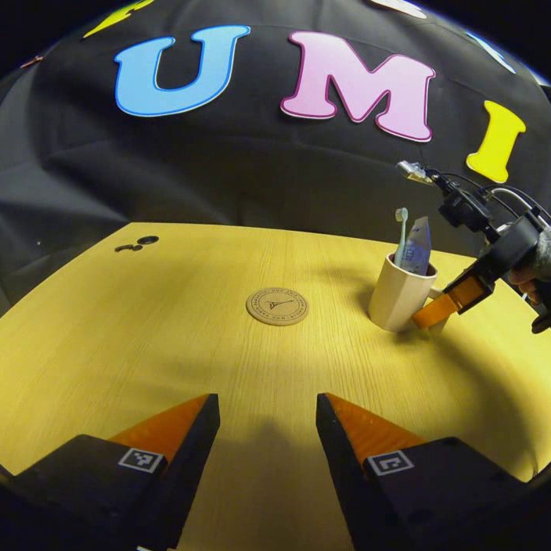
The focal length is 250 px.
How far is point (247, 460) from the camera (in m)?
0.170
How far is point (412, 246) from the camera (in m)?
0.312
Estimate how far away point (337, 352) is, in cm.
29.5
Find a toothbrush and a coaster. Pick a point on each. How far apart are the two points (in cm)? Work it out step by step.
Toothbrush: pixel (399, 259), depth ~ 32.4 cm
Coaster: pixel (277, 306), depth ~ 36.7 cm
Offset across the image ~ 19.1 cm
Depth offset = 36.7 - 32.4 = 4.3 cm
Distance = sqrt(offset across the image**2 + depth offset**2) = sqrt(19.1**2 + 4.3**2) = 19.6 cm
